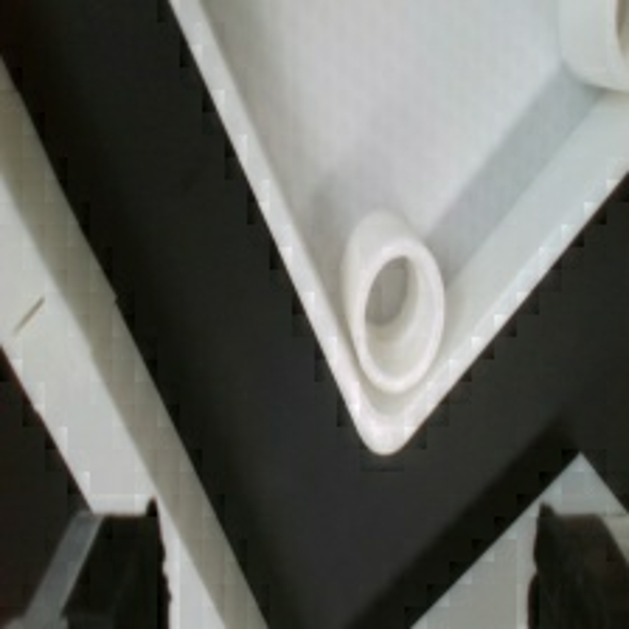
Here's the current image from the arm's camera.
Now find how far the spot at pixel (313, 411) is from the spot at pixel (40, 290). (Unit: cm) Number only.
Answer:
10.0
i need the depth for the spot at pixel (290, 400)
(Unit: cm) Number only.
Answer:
18.4
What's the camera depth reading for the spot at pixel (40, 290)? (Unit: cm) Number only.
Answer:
13.6
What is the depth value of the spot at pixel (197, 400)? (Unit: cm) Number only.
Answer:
17.8
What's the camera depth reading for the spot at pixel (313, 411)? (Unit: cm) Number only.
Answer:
18.6
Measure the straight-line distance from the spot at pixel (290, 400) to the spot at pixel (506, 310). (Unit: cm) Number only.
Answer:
8.5
